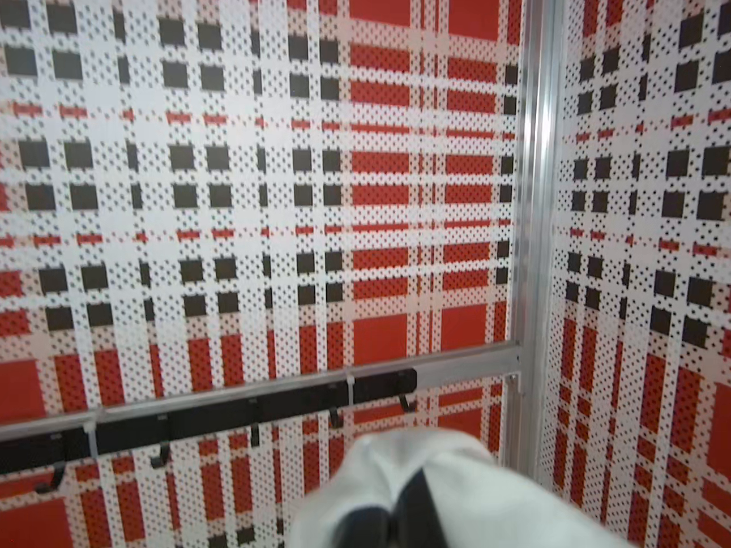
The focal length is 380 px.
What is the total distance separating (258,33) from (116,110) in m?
0.14

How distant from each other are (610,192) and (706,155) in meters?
0.09

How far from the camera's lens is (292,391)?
41.1 cm

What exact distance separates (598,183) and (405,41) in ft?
0.84

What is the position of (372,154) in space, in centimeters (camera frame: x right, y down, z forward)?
(1.0, -12.4, 41.6)

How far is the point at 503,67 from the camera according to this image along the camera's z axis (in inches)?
17.40

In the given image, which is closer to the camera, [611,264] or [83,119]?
[83,119]

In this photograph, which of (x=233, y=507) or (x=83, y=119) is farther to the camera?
(x=233, y=507)

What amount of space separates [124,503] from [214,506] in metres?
0.09

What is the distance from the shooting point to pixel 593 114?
0.39 meters

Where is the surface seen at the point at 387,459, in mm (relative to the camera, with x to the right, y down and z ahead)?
(5, 40, 89)

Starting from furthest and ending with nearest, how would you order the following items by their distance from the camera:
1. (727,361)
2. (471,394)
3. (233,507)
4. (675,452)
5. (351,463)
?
(471,394), (233,507), (675,452), (727,361), (351,463)

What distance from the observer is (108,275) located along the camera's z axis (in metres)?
0.37

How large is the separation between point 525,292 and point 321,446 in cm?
31.4

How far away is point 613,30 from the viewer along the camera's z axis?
1.179ft

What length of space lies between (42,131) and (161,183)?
0.307 feet

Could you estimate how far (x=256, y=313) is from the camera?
1.372 feet

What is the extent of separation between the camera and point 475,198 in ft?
1.52

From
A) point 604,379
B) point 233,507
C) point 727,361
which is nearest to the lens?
point 727,361

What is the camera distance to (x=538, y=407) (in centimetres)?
51.1

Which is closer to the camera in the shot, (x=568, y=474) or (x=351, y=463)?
(x=351, y=463)

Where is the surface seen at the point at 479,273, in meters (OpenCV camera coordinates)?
(0.150, -0.002, 0.484)

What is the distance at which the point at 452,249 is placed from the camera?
0.47m
